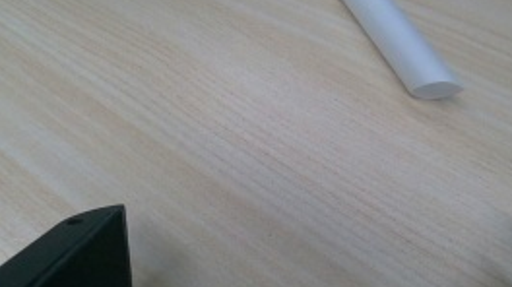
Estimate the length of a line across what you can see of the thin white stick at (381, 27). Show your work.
Physical span ≈ 1.2 cm
Edge pixels: (368, 38), (401, 12)
Span in pixels = √((401 - 368)² + (38 - 12)²) = 42 px
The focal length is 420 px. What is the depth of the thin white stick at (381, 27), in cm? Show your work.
Depth = focal length · physical span / span in pixels = 420 · 1.2 / 42 = 12.0 cm
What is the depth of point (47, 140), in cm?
11.8
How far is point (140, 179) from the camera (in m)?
0.11
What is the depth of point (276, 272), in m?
0.10
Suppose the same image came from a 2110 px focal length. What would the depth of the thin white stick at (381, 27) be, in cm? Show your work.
Depth = focal length · physical span / span in pixels = 2110 · 1.2 / 42 = 60.3 cm
